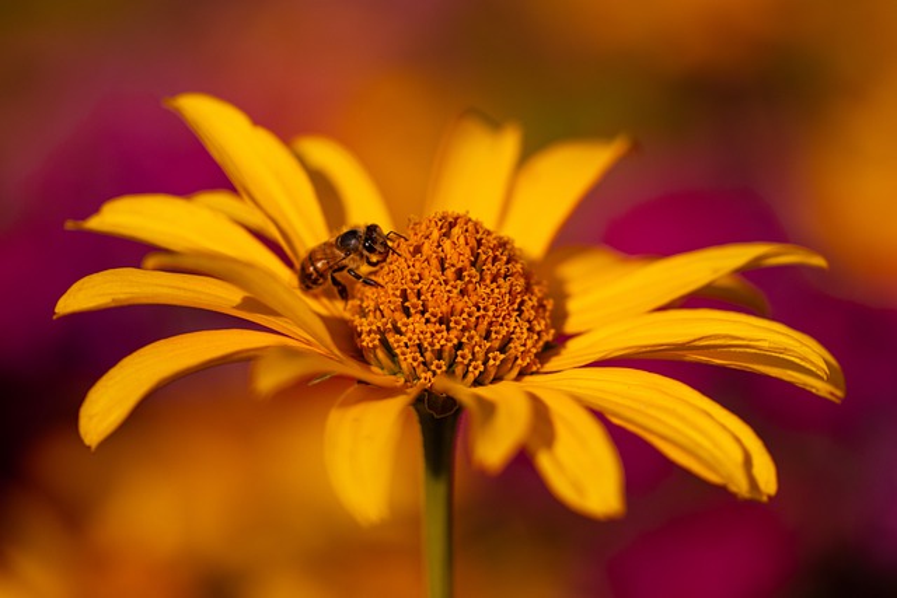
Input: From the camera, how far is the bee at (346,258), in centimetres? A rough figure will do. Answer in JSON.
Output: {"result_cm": 16}
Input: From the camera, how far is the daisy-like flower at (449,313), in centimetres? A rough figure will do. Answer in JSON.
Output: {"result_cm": 15}
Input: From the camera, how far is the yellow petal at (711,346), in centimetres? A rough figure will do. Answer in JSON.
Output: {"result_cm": 14}
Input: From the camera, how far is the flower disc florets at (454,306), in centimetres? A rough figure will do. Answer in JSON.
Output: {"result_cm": 15}
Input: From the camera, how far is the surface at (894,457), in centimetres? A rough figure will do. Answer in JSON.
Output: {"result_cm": 20}
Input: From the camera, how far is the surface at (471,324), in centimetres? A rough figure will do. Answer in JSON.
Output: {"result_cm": 15}
